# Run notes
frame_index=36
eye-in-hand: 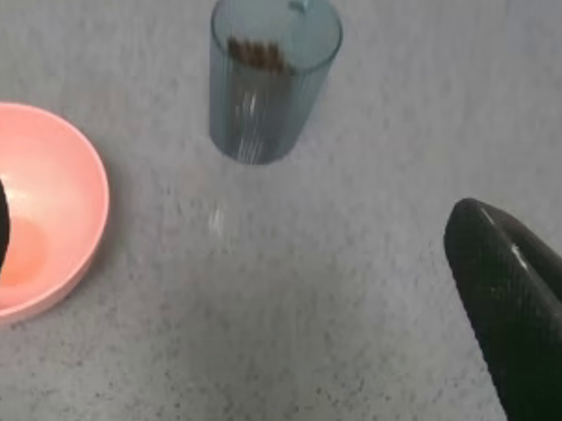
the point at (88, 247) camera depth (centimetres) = 33.5
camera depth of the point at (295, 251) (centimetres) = 43.6
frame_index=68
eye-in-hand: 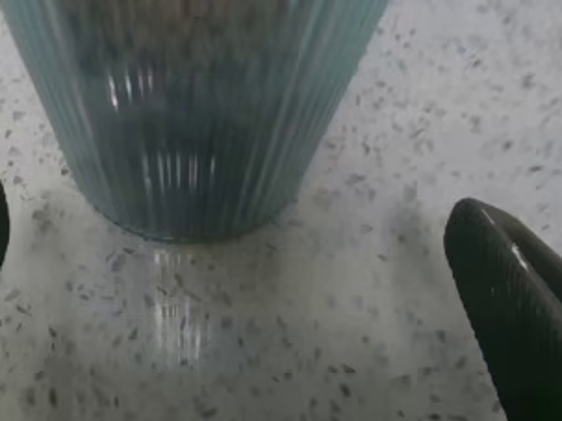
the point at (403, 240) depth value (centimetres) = 17.1
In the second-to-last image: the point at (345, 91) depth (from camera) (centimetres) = 52.0
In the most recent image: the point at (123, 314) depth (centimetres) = 14.7
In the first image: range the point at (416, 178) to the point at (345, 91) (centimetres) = 9.5
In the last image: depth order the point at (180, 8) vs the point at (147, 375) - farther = point at (147, 375)
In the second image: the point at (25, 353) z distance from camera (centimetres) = 13.8
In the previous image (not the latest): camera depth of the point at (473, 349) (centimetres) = 42.3
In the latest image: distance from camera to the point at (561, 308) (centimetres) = 10.0
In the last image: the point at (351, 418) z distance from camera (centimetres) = 14.5
